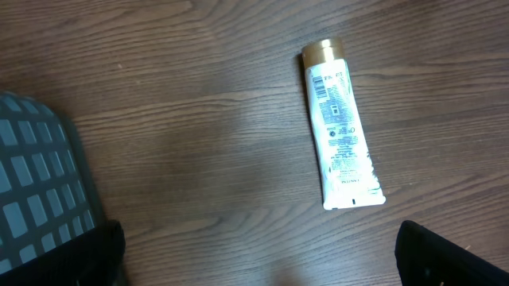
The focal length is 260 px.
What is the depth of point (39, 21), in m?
0.323
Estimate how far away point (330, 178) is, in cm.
32.8
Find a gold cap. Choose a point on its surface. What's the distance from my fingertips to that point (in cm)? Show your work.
Where the fingertips would meet: at (253, 235), depth ≈ 9.5 cm
Gold cap: at (322, 52), depth ≈ 29.3 cm
Forward = object depth - fingertip depth = 29.3 - 9.5 = 19.8 cm
Right of the fingertips ≈ 7.7 cm
Down from the fingertips ≈ -13.8 cm
Straight-line distance = √(forward² + right² + down²) = √(19.8² + 7.7² + (-13.8)²) = 25.3 cm
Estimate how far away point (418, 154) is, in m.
0.350
